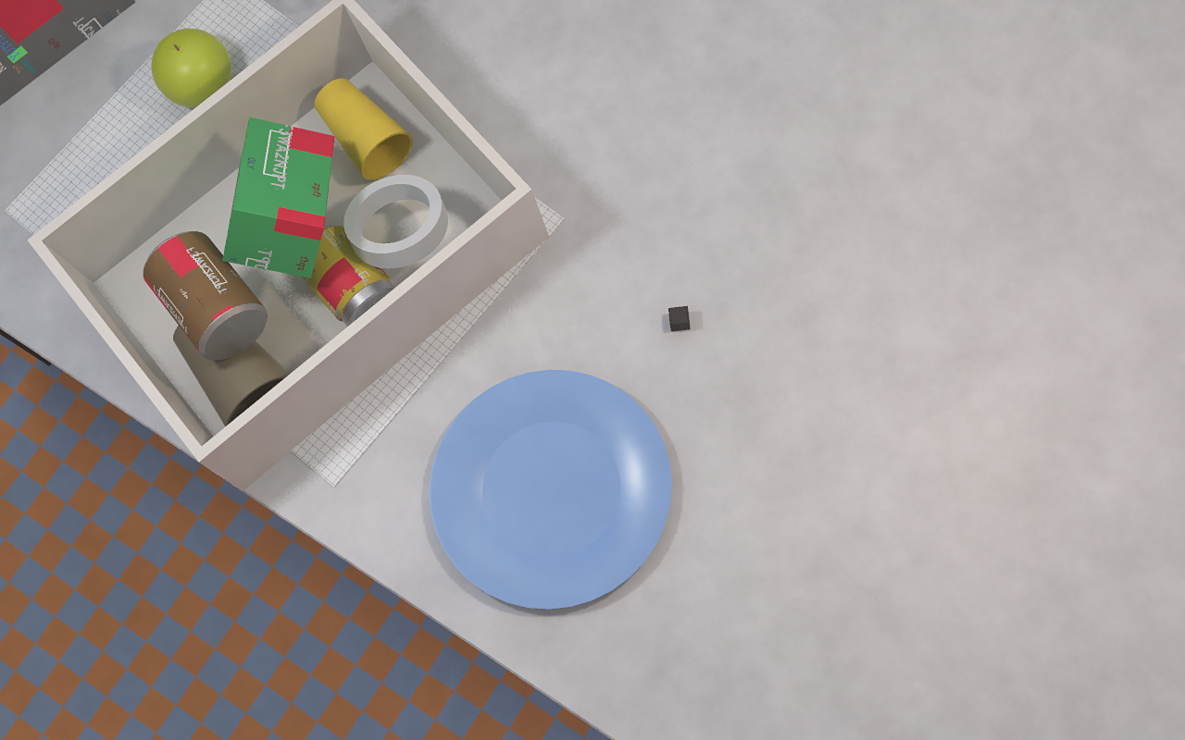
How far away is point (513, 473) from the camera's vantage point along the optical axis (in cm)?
143.5

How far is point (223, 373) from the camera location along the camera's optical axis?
141.8 centimetres

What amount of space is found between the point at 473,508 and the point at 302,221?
31.8 cm

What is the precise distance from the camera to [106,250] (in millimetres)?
1523

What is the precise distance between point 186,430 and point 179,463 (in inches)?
36.17

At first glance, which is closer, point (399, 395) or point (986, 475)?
point (986, 475)

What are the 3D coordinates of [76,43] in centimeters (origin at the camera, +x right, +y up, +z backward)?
(-57.5, 36.4, -163.9)

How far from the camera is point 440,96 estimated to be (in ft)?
4.716

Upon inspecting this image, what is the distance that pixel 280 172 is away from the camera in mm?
1406

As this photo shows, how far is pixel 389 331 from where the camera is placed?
1.418 meters

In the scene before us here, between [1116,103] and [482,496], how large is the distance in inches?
29.47

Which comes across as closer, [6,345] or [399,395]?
[399,395]

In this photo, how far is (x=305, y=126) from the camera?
1.578 meters

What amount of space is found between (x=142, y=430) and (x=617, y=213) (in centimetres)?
107.3

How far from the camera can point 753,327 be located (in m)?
1.456

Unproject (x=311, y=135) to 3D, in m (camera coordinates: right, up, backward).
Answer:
(-0.278, 0.232, -1.454)

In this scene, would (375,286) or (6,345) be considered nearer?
(375,286)
